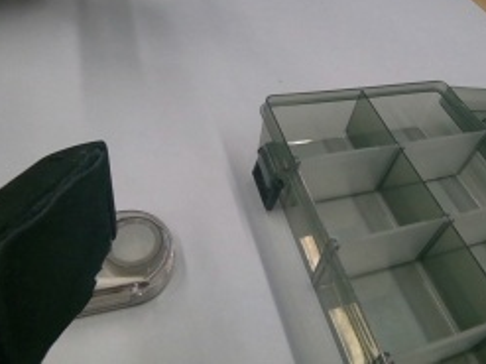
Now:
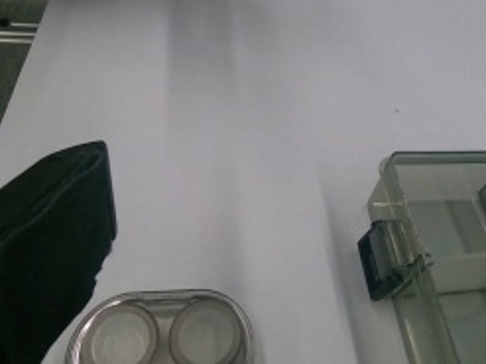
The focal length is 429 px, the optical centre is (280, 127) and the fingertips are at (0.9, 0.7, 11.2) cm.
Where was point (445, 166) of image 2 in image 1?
[312, 105]
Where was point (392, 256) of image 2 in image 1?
[274, 168]
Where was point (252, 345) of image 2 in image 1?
[174, 251]
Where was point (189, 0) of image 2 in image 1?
[95, 12]
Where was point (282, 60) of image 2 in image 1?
[181, 51]
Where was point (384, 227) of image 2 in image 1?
[266, 150]
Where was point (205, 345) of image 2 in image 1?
[133, 248]
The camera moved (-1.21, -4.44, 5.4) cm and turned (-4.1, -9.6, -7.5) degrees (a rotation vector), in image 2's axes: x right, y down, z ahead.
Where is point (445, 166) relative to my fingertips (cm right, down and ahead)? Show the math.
Match in image 1: (312, 105)
Lens distortion: small
With the camera's turn undone = (312, 105) rotated by (4.1, 9.6, 7.5) degrees = (391, 82)
Disparity in y = 82 − 166 = -84 px
Pixels from centre = 82 − 127 = -45 px
Depth = (focal length × move down − pixels from centre × move ahead) ÷ disparity = (429 × (-4.44) − (-45) × 5.4) ÷ (-84) = (-1904.76 − (-243)) ÷ (-84) = -1661.76 ÷ (-84) = 19.8 cm
Right of the camera = (x − centre x) × depth ÷ focal length = (445 − 280) × 19.8 ÷ 429 = 7.6 cm
Down from the camera = (y − centre y) × depth ÷ focal length = (166 − 127) × 19.8 ÷ 429 = 1.8 cm
From the fingertips = (right, down, depth) − fingertips = (7.6, 1.8, 19.8) − (0.9, 0.7, 11.2) = (6.7, 1.1, 8.6) cm
Between the fingers? no
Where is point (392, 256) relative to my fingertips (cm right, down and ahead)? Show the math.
Match in image 1: (274, 168)
Lens distortion: small
With the camera's turn undone = (274, 168) rotated by (4.1, 9.6, 7.5) degrees = (343, 141)
Disparity in y = 141 − 256 = -115 px
Pixels from centre = 141 − 127 = 14 px
Depth = (focal length × move down − pixels from centre × move ahead) ÷ disparity = (429 × (-4.44) − 14 × 5.4) ÷ (-115) = (-1904.76 − 75.6) ÷ (-115) = -1980.36 ÷ (-115) = 17.2 cm
Right of the camera = (x − centre x) × depth ÷ focal length = (392 − 280) × 17.2 ÷ 429 = 4.5 cm
Down from the camera = (y − centre y) × depth ÷ focal length = (256 − 127) × 17.2 ÷ 429 = 5.2 cm
From the fingertips = (right, down, depth) − fingertips = (4.5, 5.2, 17.2) − (0.9, 0.7, 11.2) = (3.6, 4.5, 6.0) cm
Between the fingers? no
